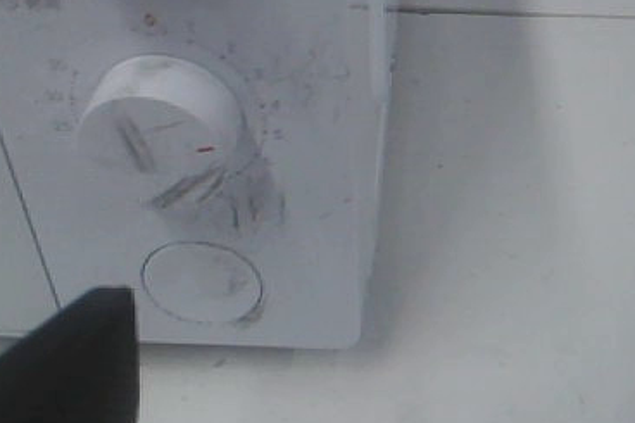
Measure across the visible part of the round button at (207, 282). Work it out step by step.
Real span ≈ 3.5 cm
Endpoints: (142, 278), (261, 286)
Span in the image = sqrt((261 - 142)^2 + (286 - 278)^2) = 119 px
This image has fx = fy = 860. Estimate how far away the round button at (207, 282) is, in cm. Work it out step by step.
Depth = focal length * real span / span in the image = 860 * 3.5 / 119 = 25.3 cm
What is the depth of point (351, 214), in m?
0.239
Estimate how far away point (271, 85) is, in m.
0.213
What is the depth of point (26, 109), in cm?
22.1
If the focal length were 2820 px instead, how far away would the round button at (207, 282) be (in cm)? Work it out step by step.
Depth = focal length * real span / span in the image = 2820 * 3.5 / 119 = 82.9 cm
